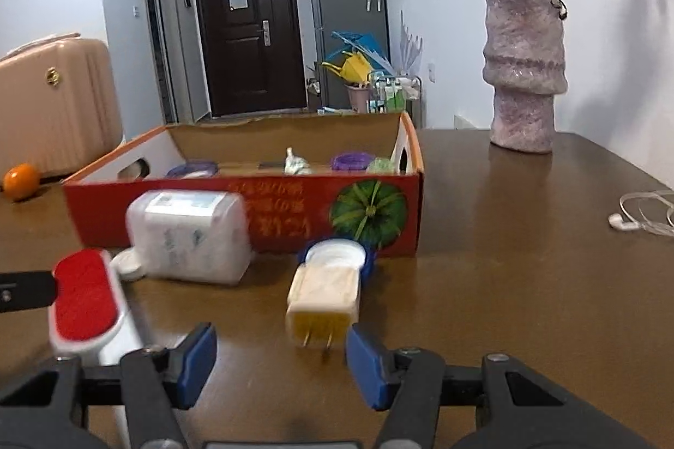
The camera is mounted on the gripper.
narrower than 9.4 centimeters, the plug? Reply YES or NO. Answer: YES
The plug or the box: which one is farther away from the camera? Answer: It's the box.
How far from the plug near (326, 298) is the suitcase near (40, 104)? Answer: Roughly 60.2 centimeters in a straight line.
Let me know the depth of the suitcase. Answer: Its depth is about 56.6 centimeters.
